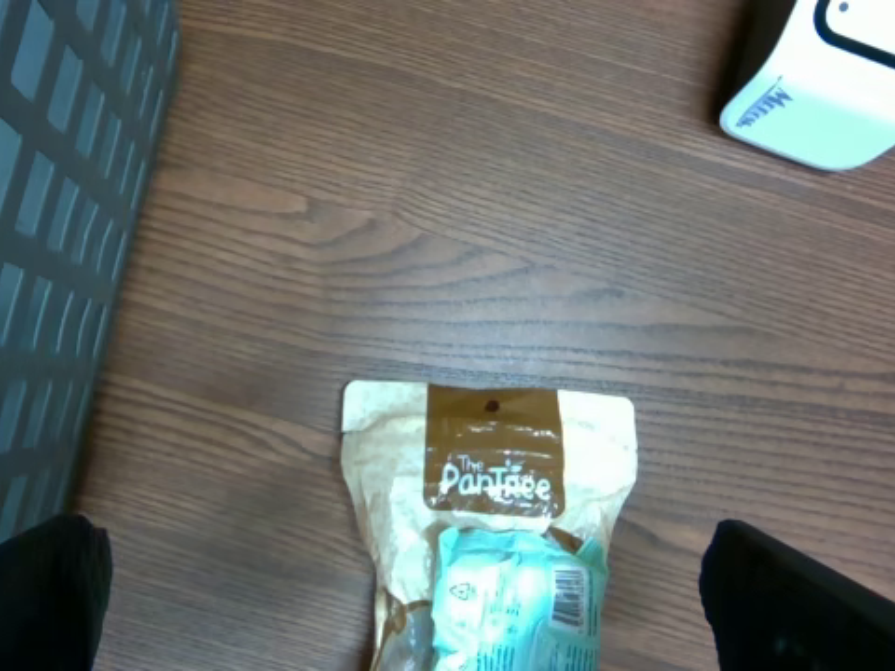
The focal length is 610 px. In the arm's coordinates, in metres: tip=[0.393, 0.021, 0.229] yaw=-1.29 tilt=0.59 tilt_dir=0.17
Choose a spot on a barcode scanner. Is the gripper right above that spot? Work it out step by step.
Barcode scanner: at (853, 62)
Spot straight below the gripper: (359, 457)
Offset right in the picture ~ 0.242 m
Offset up in the picture ~ 0.198 m
Picture right, in the arm's axes = (cos(yaw), sin(yaw)) = (cos(-1.29), sin(-1.29)) = (0.277, -0.961)
Picture up, in the arm's axes = (-sin(yaw), cos(yaw)) = (0.961, 0.277)
Move = offset right * picture right + offset up * picture up = 0.242 * (0.277, -0.961) + 0.198 * (0.961, 0.277) = (0.257, -0.178) m
Goal = tip + move = (0.393, 0.021) + (0.257, -0.178) = (0.650, -0.157) m
Distance to move = sqrt(0.257**2 + (-0.178)**2) = 0.313 m
Lined up (within 0.02 m)? 0.313 >= 0.02, so no
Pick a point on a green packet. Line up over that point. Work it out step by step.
Green packet: at (517, 595)
Spot straight below the gripper: (359, 457)
Offset right in the picture ~ 0.071 m
Offset up in the picture ~ -0.059 m
Picture right, in the arm's axes = (cos(yaw), sin(yaw)) = (cos(-1.29), sin(-1.29)) = (0.277, -0.961)
Picture up, in the arm's axes = (-sin(yaw), cos(yaw)) = (0.961, 0.277)
Move = offset right * picture right + offset up * picture up = 0.071 * (0.277, -0.961) + (-0.059) * (0.961, 0.277) = (-0.037, -0.085) m
Goal = tip + move = (0.393, 0.021) + (-0.037, -0.085) = (0.356, -0.064) m
Distance to move = sqrt((-0.037)**2 + (-0.085)**2) = 0.093 m
Lined up before moving (within 0.02 m)? 0.093 >= 0.02, so no
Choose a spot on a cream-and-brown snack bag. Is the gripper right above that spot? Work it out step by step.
Cream-and-brown snack bag: at (493, 466)
Spot straight below the gripper: (359, 457)
Offset right in the picture ~ 0.065 m
Offset up in the picture ~ -0.004 m
Picture right, in the arm's axes = (cos(yaw), sin(yaw)) = (cos(-1.29), sin(-1.29)) = (0.277, -0.961)
Picture up, in the arm's axes = (-sin(yaw), cos(yaw)) = (0.961, 0.277)
Move = offset right * picture right + offset up * picture up = 0.065 * (0.277, -0.961) + (-0.004) * (0.961, 0.277) = (0.014, -0.064) m
Goal = tip + move = (0.393, 0.021) + (0.014, -0.064) = (0.407, -0.043) m
Distance to move = sqrt(0.014**2 + (-0.064)**2) = 0.066 m
Lined up (within 0.02 m)? 0.066 >= 0.02, so no
